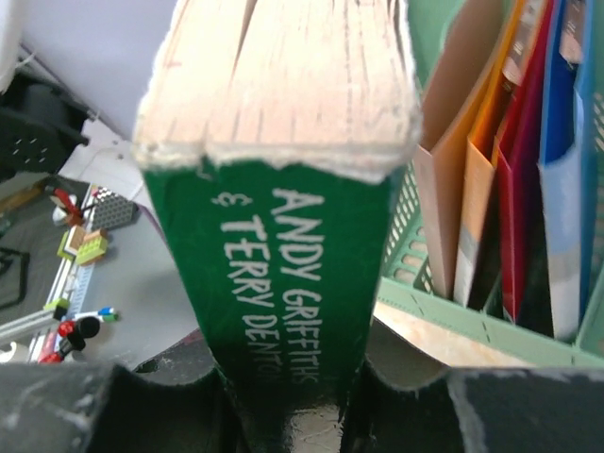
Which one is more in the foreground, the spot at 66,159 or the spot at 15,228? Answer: The spot at 66,159
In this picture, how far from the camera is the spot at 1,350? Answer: ~86.2 centimetres
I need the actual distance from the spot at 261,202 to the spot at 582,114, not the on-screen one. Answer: ~22.6 centimetres
